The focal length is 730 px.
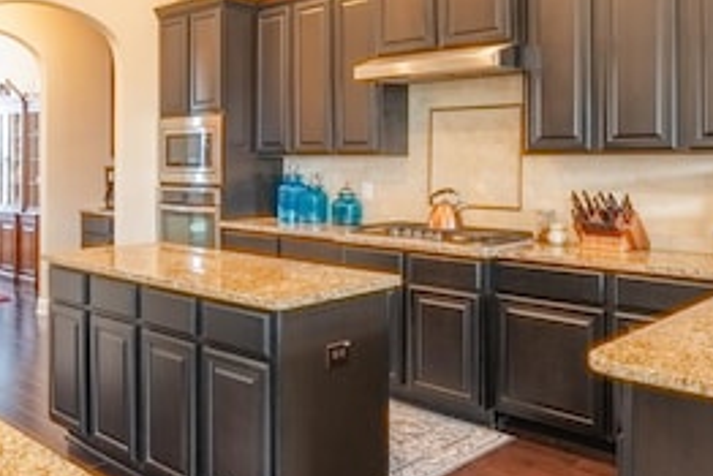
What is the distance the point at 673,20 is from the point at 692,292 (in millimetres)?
1158

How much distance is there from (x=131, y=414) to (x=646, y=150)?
2.49 metres

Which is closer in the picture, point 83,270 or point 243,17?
point 83,270

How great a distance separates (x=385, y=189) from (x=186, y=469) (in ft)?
8.29

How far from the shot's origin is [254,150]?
5076 mm

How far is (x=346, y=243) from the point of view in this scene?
4.13 meters

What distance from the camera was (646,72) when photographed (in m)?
3.37

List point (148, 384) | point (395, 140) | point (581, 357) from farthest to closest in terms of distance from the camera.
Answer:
point (395, 140) > point (581, 357) > point (148, 384)

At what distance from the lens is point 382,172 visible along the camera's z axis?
4.81 meters

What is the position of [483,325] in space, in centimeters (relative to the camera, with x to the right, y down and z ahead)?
(57, 39, 368)

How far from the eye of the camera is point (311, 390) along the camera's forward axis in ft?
8.20

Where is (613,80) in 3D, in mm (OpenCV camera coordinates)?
(1156, -746, 3470)

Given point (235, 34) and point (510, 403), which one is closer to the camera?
point (510, 403)

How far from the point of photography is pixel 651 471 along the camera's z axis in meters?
1.78

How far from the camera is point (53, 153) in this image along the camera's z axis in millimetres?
6613

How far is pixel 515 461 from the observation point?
11.4 ft

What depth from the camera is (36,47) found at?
6.23m

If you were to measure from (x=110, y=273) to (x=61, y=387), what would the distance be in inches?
29.2

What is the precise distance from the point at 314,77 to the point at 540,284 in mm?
2025

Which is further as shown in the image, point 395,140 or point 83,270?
point 395,140

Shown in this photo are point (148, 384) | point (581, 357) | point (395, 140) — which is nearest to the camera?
point (148, 384)

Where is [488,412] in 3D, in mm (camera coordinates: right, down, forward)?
(595, 800, 3752)

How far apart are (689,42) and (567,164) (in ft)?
3.05
